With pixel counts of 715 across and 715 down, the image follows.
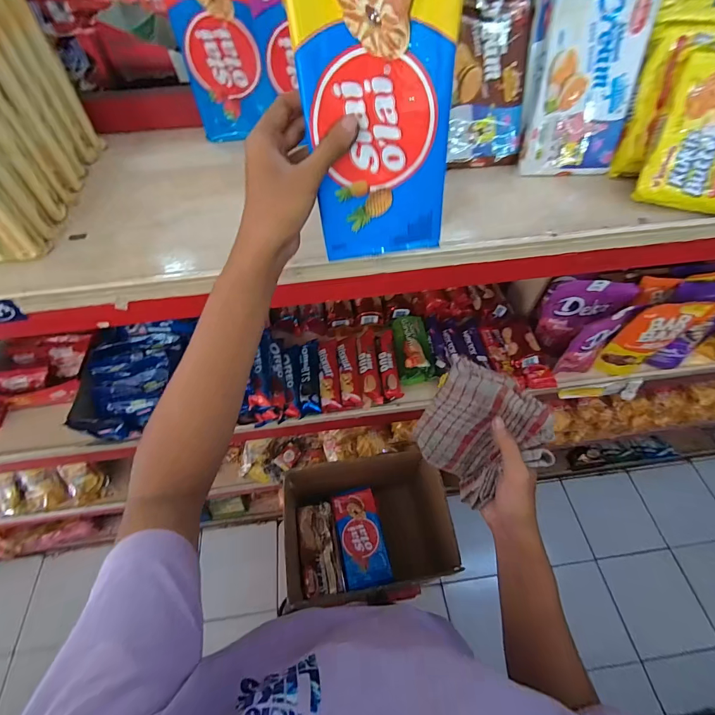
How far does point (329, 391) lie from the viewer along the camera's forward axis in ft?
2.429

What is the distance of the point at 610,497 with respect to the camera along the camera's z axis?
4.911 ft

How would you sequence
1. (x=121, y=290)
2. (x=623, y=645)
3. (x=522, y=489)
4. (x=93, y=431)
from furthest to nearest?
1. (x=623, y=645)
2. (x=93, y=431)
3. (x=121, y=290)
4. (x=522, y=489)

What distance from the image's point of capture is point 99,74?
0.571 meters

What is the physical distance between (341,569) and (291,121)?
3.080 ft

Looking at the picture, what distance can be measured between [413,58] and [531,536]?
43.0cm

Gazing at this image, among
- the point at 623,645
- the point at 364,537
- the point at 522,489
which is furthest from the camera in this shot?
the point at 623,645

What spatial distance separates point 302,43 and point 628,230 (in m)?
0.430

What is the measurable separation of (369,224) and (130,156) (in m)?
0.489

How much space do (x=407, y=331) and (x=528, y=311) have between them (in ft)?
0.929

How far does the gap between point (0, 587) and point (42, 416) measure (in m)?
1.044

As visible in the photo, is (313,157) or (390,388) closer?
(313,157)

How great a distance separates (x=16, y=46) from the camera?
0.430 meters

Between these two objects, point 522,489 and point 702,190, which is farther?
point 702,190

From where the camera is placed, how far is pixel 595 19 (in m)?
0.422

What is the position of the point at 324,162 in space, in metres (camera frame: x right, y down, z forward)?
(-0.026, -0.155, 0.283)

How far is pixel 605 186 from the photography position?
494mm

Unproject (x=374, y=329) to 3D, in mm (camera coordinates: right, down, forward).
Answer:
(40, -68, 857)

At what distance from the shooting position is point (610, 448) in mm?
1458

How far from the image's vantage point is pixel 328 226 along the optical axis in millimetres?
334

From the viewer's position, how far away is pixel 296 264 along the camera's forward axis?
416 mm

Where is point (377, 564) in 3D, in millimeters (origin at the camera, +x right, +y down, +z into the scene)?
(50, 523, 905)

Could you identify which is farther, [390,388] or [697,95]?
[390,388]
